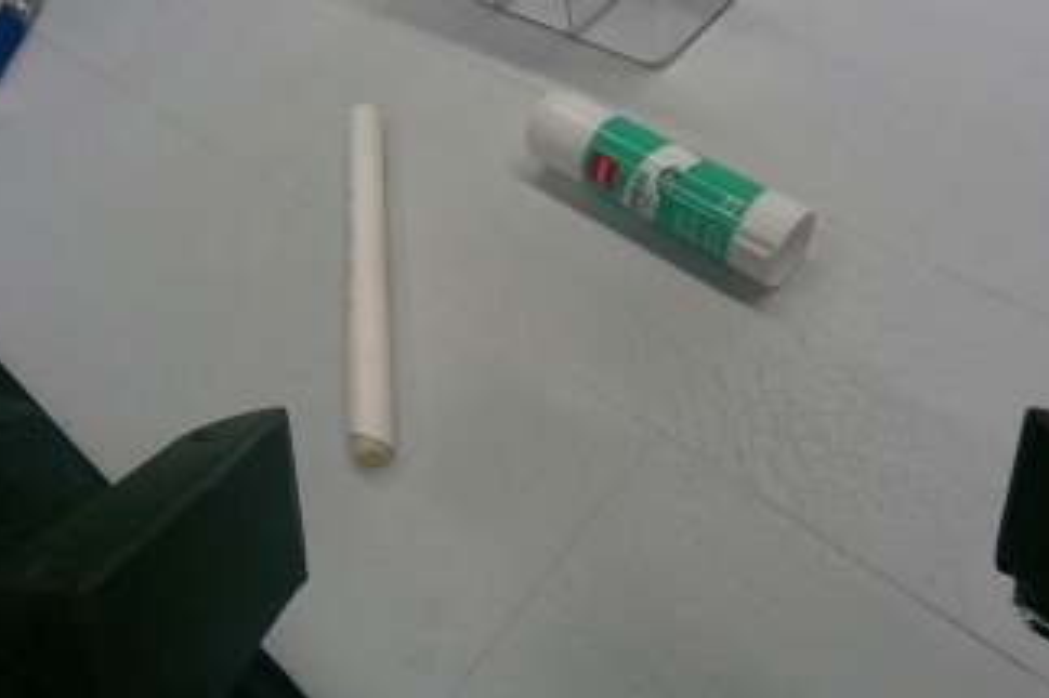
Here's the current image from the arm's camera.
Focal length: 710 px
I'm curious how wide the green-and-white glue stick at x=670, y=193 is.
2.3 centimetres

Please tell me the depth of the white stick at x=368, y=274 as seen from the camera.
22.5 centimetres

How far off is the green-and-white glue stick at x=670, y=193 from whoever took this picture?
21.0 centimetres

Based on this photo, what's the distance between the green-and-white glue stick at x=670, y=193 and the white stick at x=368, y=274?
9.8 centimetres

